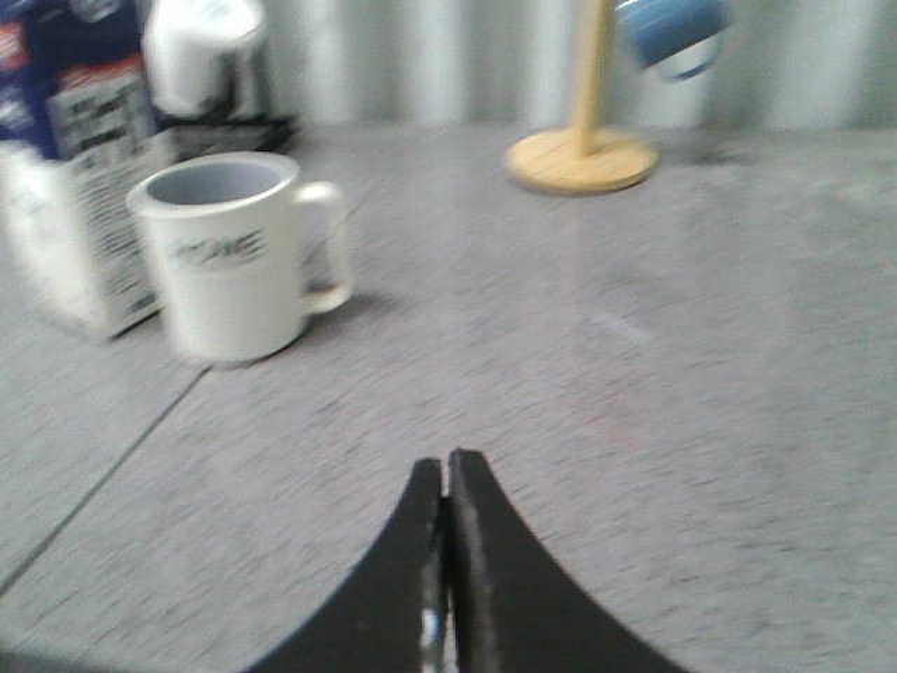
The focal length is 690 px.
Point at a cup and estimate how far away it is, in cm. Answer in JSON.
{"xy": [216, 216], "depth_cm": 34.7}
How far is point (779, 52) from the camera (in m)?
0.695
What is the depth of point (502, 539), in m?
0.085
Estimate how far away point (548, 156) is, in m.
0.631
